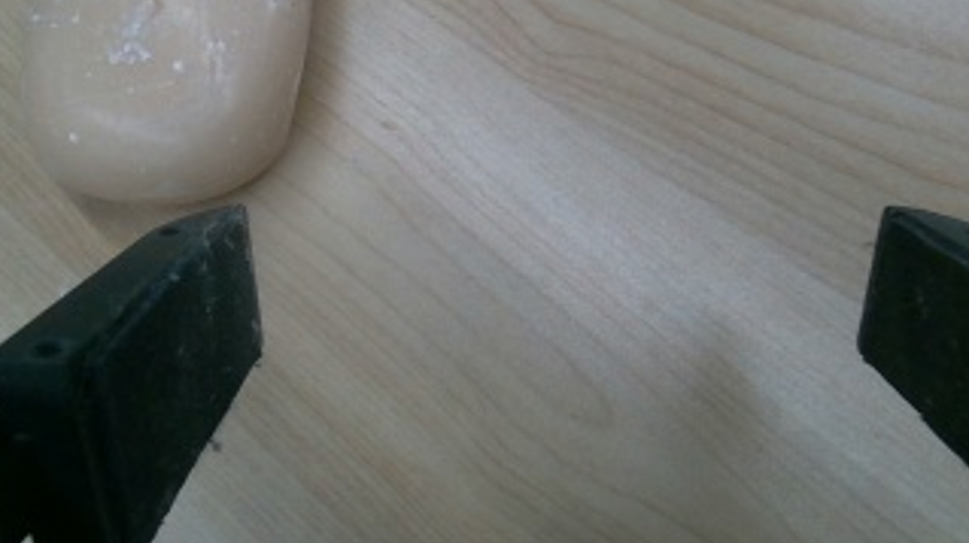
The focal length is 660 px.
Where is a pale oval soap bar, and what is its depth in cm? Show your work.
Pixel: (168, 16)
Opposite edges: (36, 1), (308, 29)
Size in the image = sqrt((308 - 36)**2 + (29 - 1)**2) = 273 px
Real size ~ 5.3 cm
Depth = focal length * real size / size in the image = 660 * 5.3 / 273 = 12.8 cm
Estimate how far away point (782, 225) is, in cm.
13.5
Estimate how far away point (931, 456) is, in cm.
11.9
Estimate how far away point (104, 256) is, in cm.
13.7
